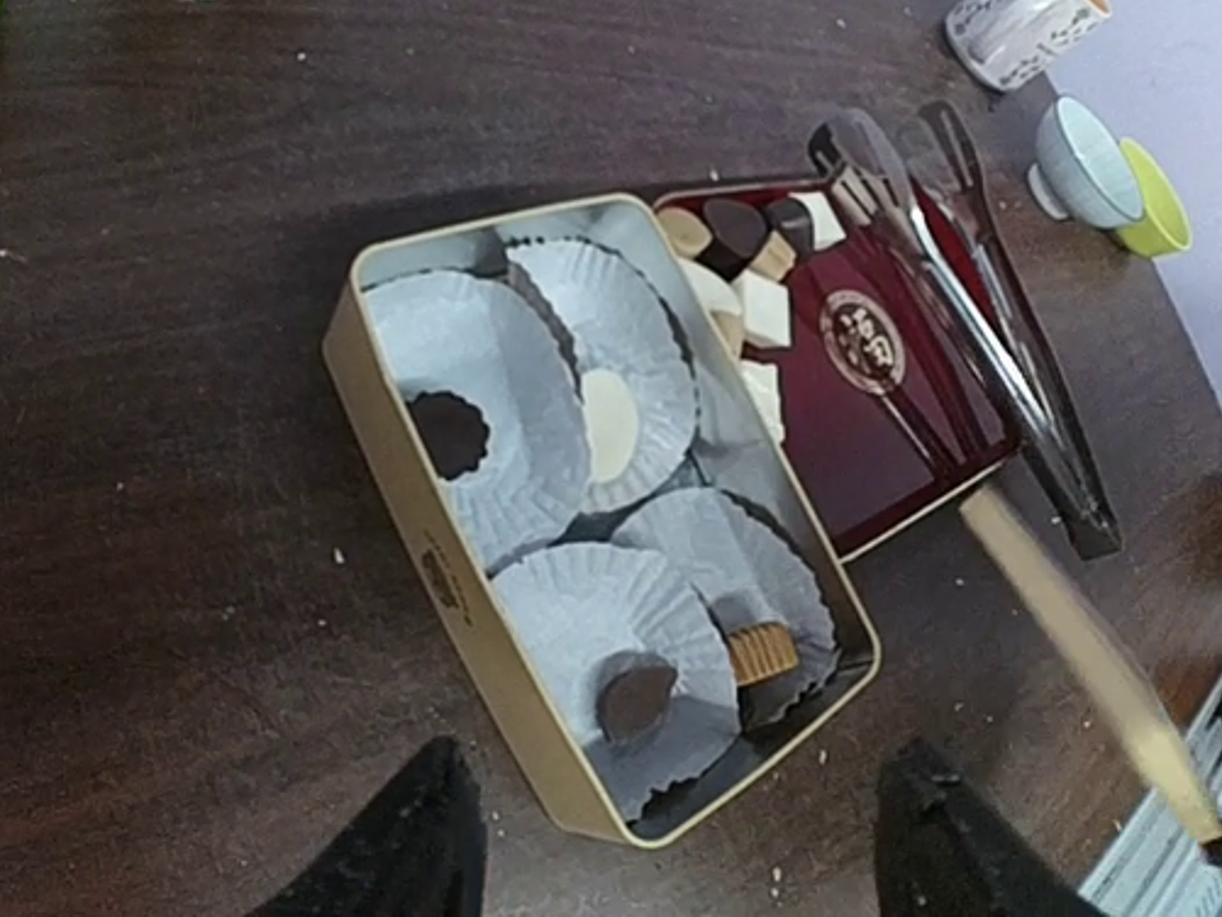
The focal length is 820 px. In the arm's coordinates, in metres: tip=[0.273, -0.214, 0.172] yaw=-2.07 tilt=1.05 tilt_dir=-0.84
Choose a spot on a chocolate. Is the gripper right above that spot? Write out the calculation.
Chocolate: at (452, 428)
Going straight down, the gripper lands at: (402, 774)
Error right in the picture ~ -0.002 m
Error up in the picture ~ 0.106 m
Picture right, in the arm's axes = (cos(yaw), sin(yaw)) = (cos(-2.07), sin(-2.07)) = (-0.479, -0.878)
Picture up, in the arm's axes = (-sin(yaw), cos(yaw)) = (0.878, -0.479)
Move = error right * picture right + error up * picture up = -0.002 * (-0.479, -0.878) + 0.106 * (0.878, -0.479) = (0.094, -0.049) m
Goal = tip + move = (0.273, -0.214) + (0.094, -0.049) = (0.367, -0.263) m
Distance to move = sqrt(0.094**2 + (-0.049)**2) = 0.106 m
Lined up (within 0.02 m)? 0.106 >= 0.02, so no
